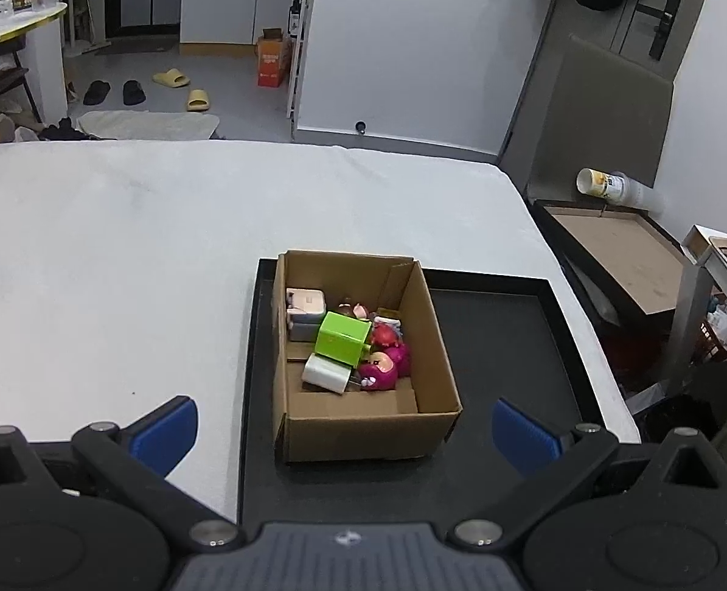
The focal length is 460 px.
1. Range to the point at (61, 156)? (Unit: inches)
27.6 in
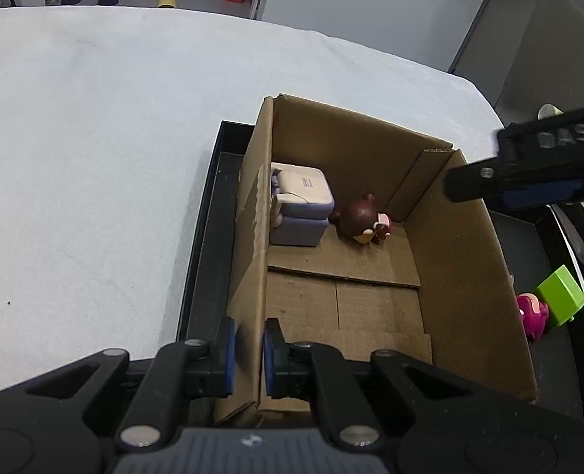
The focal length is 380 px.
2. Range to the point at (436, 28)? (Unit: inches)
53.6 in
